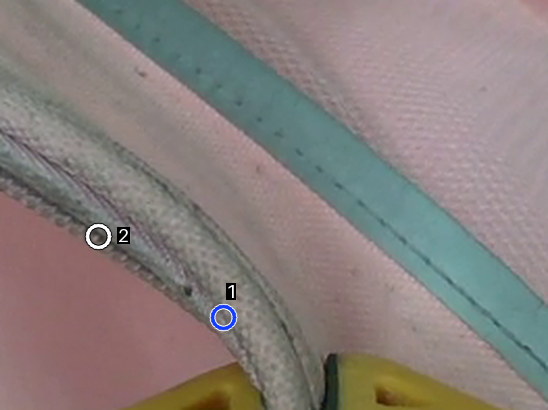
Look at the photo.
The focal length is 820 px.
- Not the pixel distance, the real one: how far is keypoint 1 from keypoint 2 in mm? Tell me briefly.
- Best guess: 15mm.
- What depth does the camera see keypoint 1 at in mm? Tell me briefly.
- That's 79mm.
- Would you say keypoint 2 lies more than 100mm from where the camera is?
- Nope.
